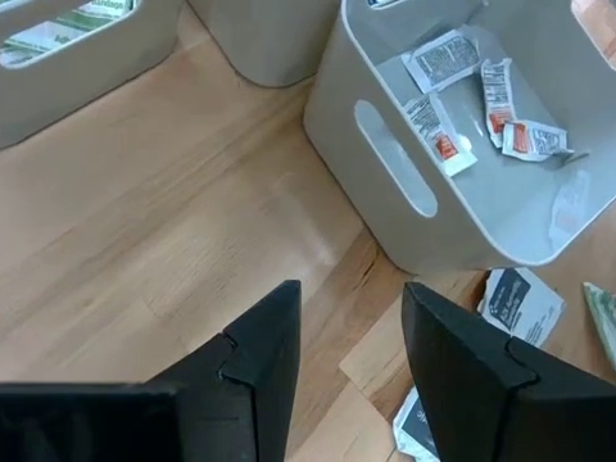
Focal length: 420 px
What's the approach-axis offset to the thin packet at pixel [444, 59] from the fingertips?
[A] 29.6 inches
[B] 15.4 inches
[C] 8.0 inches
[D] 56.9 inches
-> C
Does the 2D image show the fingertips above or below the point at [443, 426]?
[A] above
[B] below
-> A
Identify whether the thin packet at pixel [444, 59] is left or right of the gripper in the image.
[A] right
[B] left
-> A
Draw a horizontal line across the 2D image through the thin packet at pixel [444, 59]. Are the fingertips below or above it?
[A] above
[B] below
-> B
